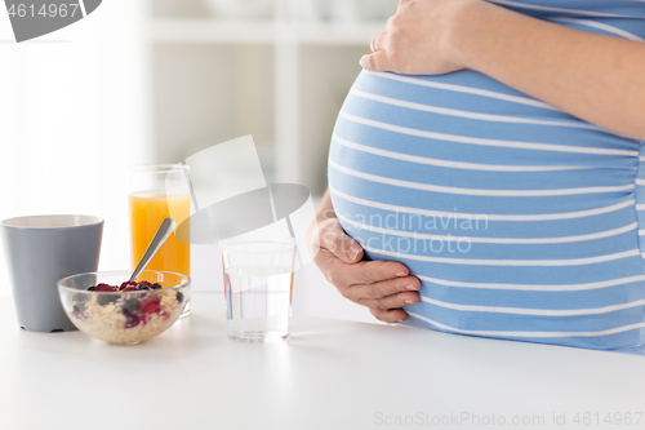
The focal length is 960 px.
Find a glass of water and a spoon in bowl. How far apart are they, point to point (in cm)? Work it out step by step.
Glass of water: pixel (258, 289), depth ≈ 85.3 cm
Spoon in bowl: pixel (155, 245), depth ≈ 91.8 cm
Difference in the image plane ≈ 11.0 cm
Depth difference = 91.8 − 85.3 = 6.5 cm
Total distance = √(difference in the image plane² + depth difference²) = √(11.0² + 6.5²) = 12.8 cm
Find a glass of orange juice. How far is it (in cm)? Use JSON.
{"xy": [159, 207], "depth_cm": 93.9}
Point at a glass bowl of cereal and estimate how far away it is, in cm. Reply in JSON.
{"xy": [124, 304], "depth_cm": 83.2}
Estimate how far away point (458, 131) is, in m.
0.907
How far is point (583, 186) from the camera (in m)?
0.884
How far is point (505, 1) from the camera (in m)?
0.925
